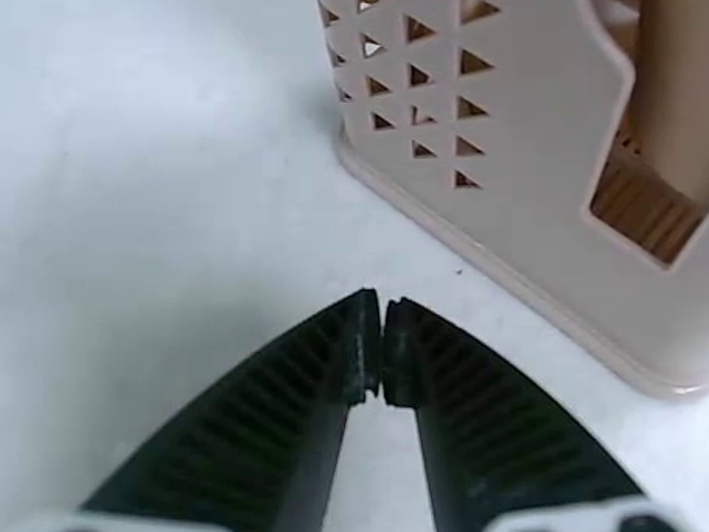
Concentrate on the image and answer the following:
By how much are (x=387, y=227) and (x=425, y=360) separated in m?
0.116

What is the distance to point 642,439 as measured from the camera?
0.625 feet

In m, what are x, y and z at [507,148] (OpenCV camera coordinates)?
(0.036, -0.028, 0.161)

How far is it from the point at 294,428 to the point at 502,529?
1.38 inches

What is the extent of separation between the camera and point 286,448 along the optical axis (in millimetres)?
97

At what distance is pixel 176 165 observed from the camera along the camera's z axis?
0.251m

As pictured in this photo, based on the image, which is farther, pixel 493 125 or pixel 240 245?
pixel 240 245

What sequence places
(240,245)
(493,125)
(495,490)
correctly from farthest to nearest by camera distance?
(240,245), (493,125), (495,490)

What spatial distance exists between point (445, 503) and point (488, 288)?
5.05 inches

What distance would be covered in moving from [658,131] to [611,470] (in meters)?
0.075

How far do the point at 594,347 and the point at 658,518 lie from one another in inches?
5.09

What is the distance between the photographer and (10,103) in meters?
0.272

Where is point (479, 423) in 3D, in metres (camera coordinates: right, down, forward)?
(0.018, 0.022, 0.100)

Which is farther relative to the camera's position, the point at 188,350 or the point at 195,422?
the point at 188,350

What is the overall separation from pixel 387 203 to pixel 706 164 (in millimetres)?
120

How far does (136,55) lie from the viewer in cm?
27.9

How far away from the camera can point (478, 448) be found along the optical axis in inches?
3.73

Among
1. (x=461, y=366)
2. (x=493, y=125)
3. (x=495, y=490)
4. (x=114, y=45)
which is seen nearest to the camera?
(x=495, y=490)

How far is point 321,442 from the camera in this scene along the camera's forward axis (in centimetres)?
10.7

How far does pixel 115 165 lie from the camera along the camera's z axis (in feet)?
0.832

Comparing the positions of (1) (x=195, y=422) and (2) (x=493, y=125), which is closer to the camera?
(1) (x=195, y=422)

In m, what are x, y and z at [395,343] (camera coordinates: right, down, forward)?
(0.008, 0.014, 0.130)

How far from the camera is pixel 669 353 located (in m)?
0.184
